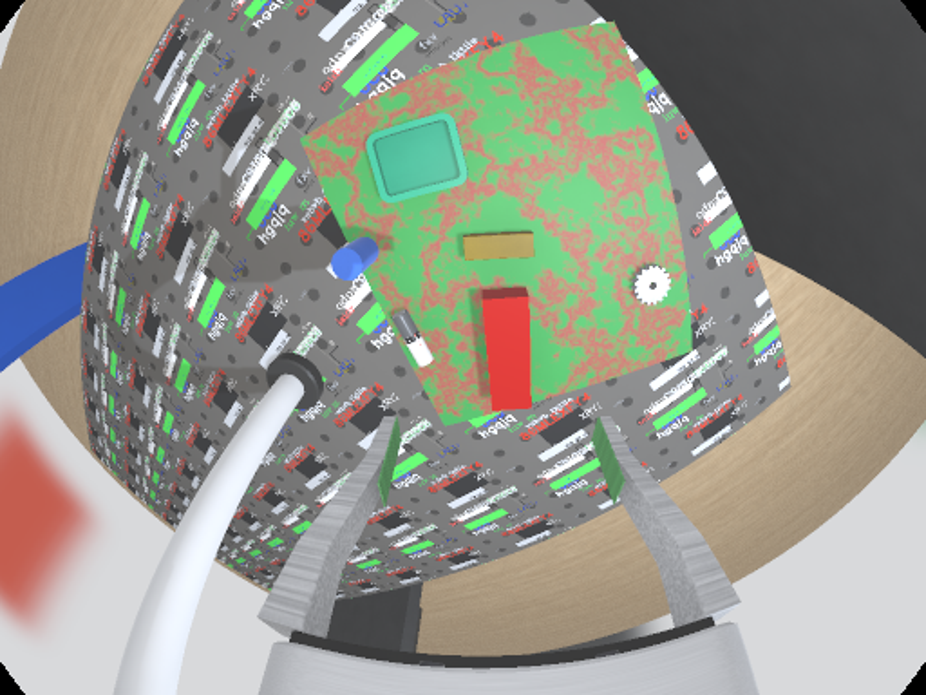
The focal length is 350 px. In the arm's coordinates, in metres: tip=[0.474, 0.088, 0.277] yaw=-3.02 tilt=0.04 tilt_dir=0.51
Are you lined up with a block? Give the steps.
Block: at (498, 245)
Going straight down, the gripper lands at: (492, 257)
Error right in the picture ≈ 0.005 m
Error up in the picture ≈ 0.018 m
Picture right, in the arm's axes = (cos(yaw), sin(yaw)) = (cos(-3.02), sin(-3.02)) = (-0.993, -0.121)
Picture up, in the arm's axes = (-sin(yaw), cos(yaw)) = (0.121, -0.993)
Move = error right × picture right + error up × picture up = 0.005 × (-0.993, -0.121) + 0.018 × (0.121, -0.993) = (-0.003, -0.018) m
New position = tip + move = (0.474, 0.088) + (-0.003, -0.018) = (0.471, 0.070) m
Distance to move = √((-0.003)² + (-0.018)²) = 0.018 m
Lined up (within 0.02 m)? 0.018 < 0.02, so yes
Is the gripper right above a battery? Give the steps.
Battery: at (413, 337)
Going straight down, the gripper lands at: (492, 257)
Error right in the picture ≈ -0.091 m
Error up in the picture ≈ -0.091 m
Picture right, in the arm's axes = (cos(yaw), sin(yaw)) = (cos(-3.02), sin(-3.02)) = (-0.993, -0.121)
Picture up, in the arm's axes = (-sin(yaw), cos(yaw)) = (0.121, -0.993)
Move = error right × picture right + error up × picture up = -0.091 × (-0.993, -0.121) + (-0.091) × (0.121, -0.993) = (0.079, 0.101) m
New position = tip + move = (0.474, 0.088) + (0.079, 0.101) = (0.553, 0.189) m
Distance to move = √(0.079² + 0.101²) = 0.128 m
Lined up (within 0.02 m)? 0.128 ≥ 0.02, so no
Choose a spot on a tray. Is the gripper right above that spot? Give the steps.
Tray: at (416, 158)
Going straight down, the gripper lands at: (492, 257)
Error right in the picture ≈ -0.078 m
Error up in the picture ≈ 0.109 m
Picture right, in the arm's axes = (cos(yaw), sin(yaw)) = (cos(-3.02), sin(-3.02)) = (-0.993, -0.121)
Picture up, in the arm's axes = (-sin(yaw), cos(yaw)) = (0.121, -0.993)
Move = error right × picture right + error up × picture up = -0.078 × (-0.993, -0.121) + 0.109 × (0.121, -0.993) = (0.091, -0.099) m
New position = tip + move = (0.474, 0.088) + (0.091, -0.099) = (0.565, -0.011) m
Distance to move = √(0.091² + (-0.099)²) = 0.134 m
Lined up (within 0.02 m)? 0.134 ≥ 0.02, so no
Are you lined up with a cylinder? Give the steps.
Cylinder: at (355, 257)
Going straight down, the gripper lands at: (492, 257)
Error right in the picture ≈ -0.134 m
Error up in the picture ≈ 0.016 m
Picture right, in the arm's axes = (cos(yaw), sin(yaw)) = (cos(-3.02), sin(-3.02)) = (-0.993, -0.121)
Picture up, in the arm's axes = (-sin(yaw), cos(yaw)) = (0.121, -0.993)
Move = error right × picture right + error up × picture up = -0.134 × (-0.993, -0.121) + 0.016 × (0.121, -0.993) = (0.135, 0.000) m
New position = tip + move = (0.474, 0.088) + (0.135, 0.000) = (0.609, 0.088) m
Distance to move = √(0.135² + 0.000²) = 0.135 m
Lined up (within 0.02 m)? 0.135 ≥ 0.02, so no
